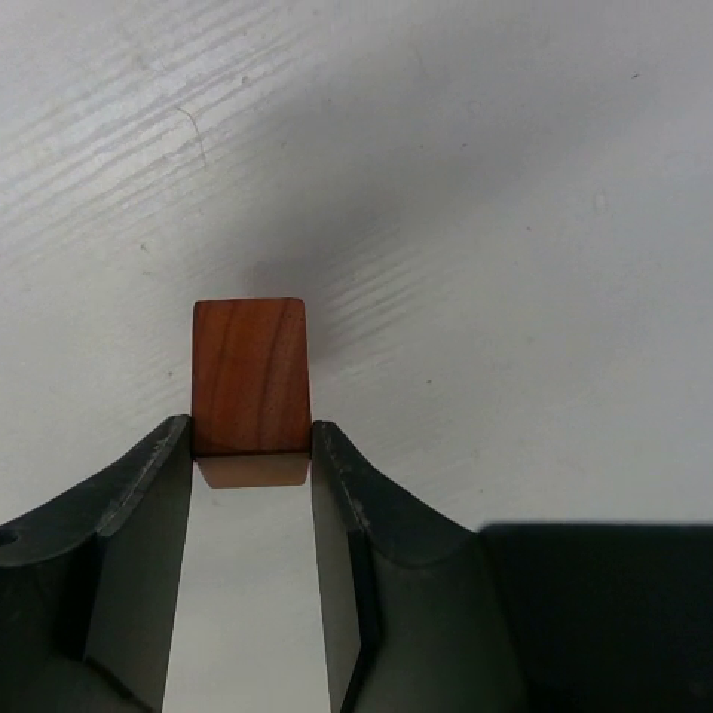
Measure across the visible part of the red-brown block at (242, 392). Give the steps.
Real size ≈ 2.9 cm
Opposite edges: (191, 394), (307, 390)
Size in pixels = √((307 − 191)² + (394 − 390)²) = 116 px
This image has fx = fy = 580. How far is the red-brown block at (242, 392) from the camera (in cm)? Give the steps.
Distance from the camera = focal length × real size / size in pixels = 580 × 2.9 / 116 = 14.5 cm
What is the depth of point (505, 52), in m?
0.163
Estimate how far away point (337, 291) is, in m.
0.189
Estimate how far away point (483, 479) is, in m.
0.218
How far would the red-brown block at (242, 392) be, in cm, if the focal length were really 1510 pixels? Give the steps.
Distance from the camera = focal length × real size / size in pixels = 1510 × 2.9 / 116 = 37.8 cm
